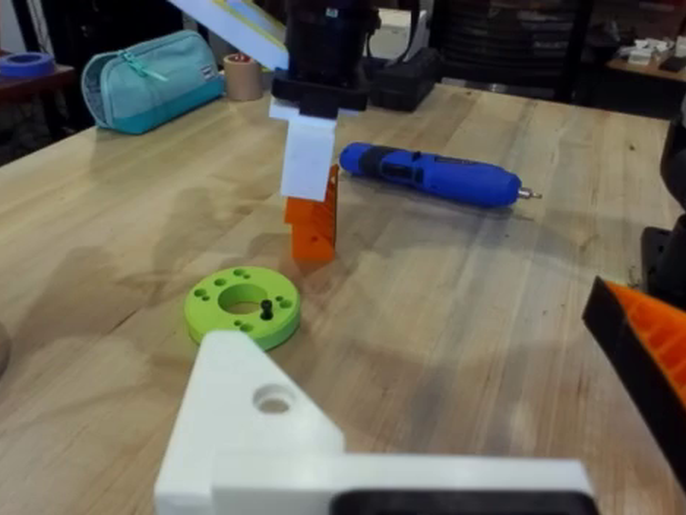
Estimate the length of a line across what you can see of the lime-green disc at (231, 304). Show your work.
True size ≈ 8.8 cm
Edges: (187, 299), (298, 313)
Apparent size = √((298 − 187)² + (313 − 299)²) = 112 px
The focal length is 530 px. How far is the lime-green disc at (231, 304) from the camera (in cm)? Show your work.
Distance from the camera = focal length × true size ÷ apparent size = 530 × 8.8 ÷ 112 = 41.6 cm
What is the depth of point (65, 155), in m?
0.659
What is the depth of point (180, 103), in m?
0.777
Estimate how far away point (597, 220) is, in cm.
57.0
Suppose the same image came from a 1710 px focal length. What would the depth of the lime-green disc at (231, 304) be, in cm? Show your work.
Distance from the camera = focal length × true size ÷ apparent size = 1710 × 8.8 ÷ 112 = 134.4 cm
